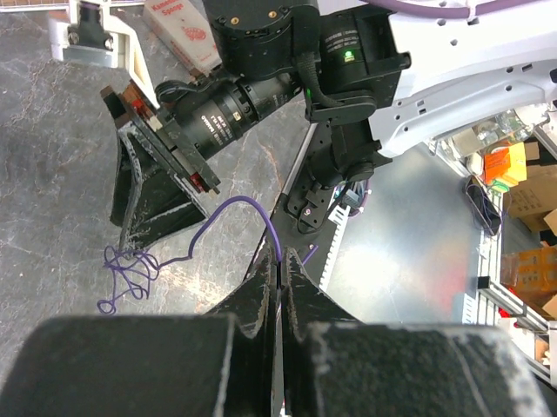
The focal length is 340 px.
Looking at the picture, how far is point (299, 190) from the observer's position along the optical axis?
0.53 metres

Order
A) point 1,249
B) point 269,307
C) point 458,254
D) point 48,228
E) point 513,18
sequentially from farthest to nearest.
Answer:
point 458,254, point 48,228, point 1,249, point 513,18, point 269,307

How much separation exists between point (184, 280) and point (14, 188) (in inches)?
7.95

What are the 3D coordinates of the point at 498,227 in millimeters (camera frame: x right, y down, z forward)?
(521, 44, 822)

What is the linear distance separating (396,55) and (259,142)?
0.30 metres

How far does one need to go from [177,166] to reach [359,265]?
1.342 ft

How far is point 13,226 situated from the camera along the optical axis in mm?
340

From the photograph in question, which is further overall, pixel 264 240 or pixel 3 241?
pixel 264 240

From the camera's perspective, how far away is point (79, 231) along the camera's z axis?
37.0cm

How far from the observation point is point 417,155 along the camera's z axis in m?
0.75

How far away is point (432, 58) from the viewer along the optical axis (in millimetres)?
259

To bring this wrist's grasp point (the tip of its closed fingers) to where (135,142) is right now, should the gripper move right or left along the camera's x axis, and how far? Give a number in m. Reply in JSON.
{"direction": "left", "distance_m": 0.095}

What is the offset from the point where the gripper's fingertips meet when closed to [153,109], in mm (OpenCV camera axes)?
(-86, -87, 80)

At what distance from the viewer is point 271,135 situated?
1.794 ft

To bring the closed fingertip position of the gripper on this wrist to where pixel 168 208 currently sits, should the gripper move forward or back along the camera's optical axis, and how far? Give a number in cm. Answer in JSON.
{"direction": "forward", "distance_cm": 12.0}

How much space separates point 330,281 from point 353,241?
8.7cm

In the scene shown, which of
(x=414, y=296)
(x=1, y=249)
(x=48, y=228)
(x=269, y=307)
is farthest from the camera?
(x=414, y=296)

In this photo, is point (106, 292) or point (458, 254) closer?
point (106, 292)

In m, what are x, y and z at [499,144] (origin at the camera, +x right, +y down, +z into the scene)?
(0.541, -0.163, 0.850)

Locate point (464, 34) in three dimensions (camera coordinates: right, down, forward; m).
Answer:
(0.137, -0.133, 0.256)

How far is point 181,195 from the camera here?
266 mm

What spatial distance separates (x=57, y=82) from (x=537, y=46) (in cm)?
48.3

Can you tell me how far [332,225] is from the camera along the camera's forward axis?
1.843 ft

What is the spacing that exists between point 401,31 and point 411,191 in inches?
19.15

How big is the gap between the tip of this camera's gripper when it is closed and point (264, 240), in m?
0.34

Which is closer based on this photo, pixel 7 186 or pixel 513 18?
pixel 513 18

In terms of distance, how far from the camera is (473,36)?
25.6 cm
